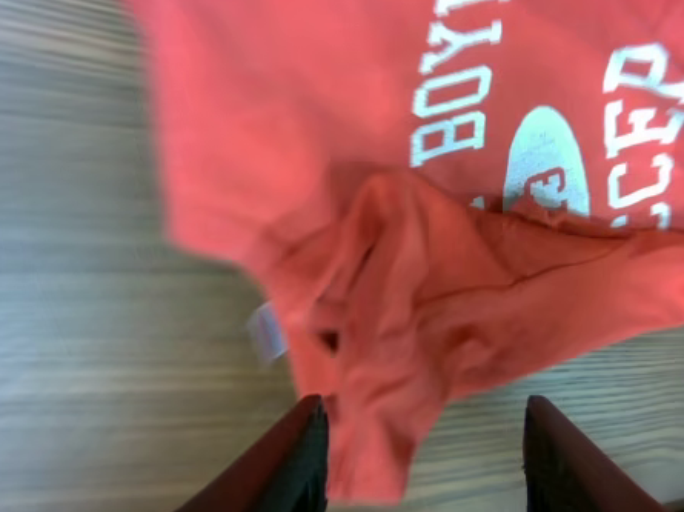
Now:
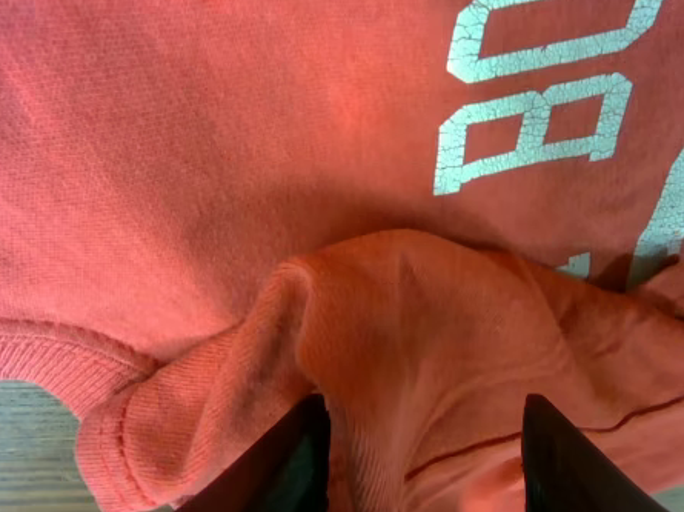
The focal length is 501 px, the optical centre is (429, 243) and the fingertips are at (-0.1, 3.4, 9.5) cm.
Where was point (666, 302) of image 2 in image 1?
[521, 216]
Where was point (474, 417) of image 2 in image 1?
[443, 280]
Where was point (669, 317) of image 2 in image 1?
[524, 223]
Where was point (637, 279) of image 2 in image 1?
[506, 207]
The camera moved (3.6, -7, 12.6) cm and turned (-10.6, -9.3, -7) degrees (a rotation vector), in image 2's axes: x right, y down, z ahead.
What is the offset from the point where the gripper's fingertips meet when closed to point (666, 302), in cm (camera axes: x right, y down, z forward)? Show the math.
Match in image 1: (521, 216)
Lens distortion: small
Corrected for the turn = (521, 216) rotated by (10.6, 9.3, 7) degrees = (621, 135)
Shift in y = 135 − 302 = -167 px
Pixels from centre = 135 − 243 = -108 px
Depth = (focal length × move down − pixels from centre × move ahead) ÷ shift = (501 × (-7) − (-108) × 12.6) ÷ (-167) = (-3507 − (-1360.8)) ÷ (-167) = -2146.2 ÷ (-167) = 12.9 cm
Right of the camera = (x − centre x) × depth ÷ focal length = (666 − 429) × 12.9 ÷ 501 = 6.1 cm
Down from the camera = (y − centre y) × depth ÷ focal length = (302 − 243) × 12.9 ÷ 501 = 1.5 cm
Offset = (right, down, depth) − fingertips = (6.1, 1.5, 12.9) − (-0.1, 3.4, 9.5) = (6.2, -1.9, 3.4) cm
Would closing now pinch that exact spot? no
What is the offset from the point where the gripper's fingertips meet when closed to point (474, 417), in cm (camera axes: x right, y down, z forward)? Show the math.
Match in image 1: (443, 280)
Lens distortion: small
Corrected for the turn = (443, 280) rotated by (10.6, 9.3, 7) degrees = (527, 193)
Shift in y = 193 − 417 = -224 px
Pixels from centre = 193 − 243 = -50 px
Depth = (focal length × move down − pixels from centre × move ahead) ÷ shift = (501 × (-7) − (-50) × 12.6) ÷ (-224) = (-3507 − (-630)) ÷ (-224) = -2877 ÷ (-224) = 12.8 cm
Right of the camera = (x − centre x) × depth ÷ focal length = (474 − 429) × 12.8 ÷ 501 = 1.1 cm
Down from the camera = (y − centre y) × depth ÷ focal length = (417 − 243) × 12.8 ÷ 501 = 4.4 cm
Offset = (right, down, depth) − fingertips = (1.1, 4.4, 12.8) − (-0.1, 3.4, 9.5) = (1.2, 1.0, 3.3) cm
Would closing now pinch that exact spot? no
